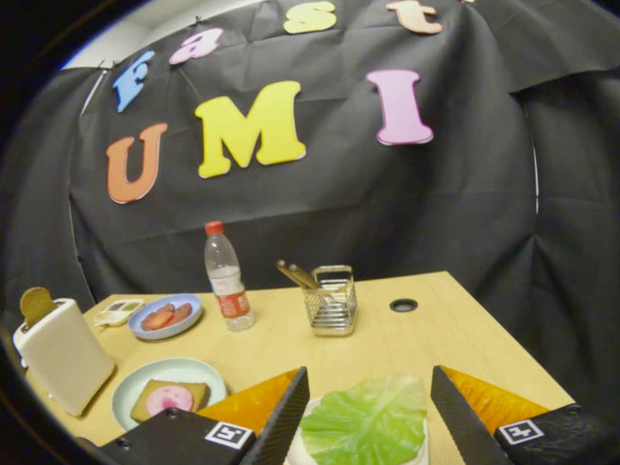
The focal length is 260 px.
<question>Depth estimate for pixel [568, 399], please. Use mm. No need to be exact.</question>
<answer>108mm.</answer>
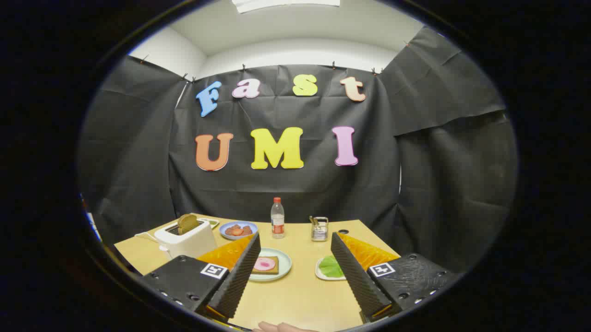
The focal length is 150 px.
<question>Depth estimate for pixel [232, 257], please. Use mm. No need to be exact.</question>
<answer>86mm.</answer>
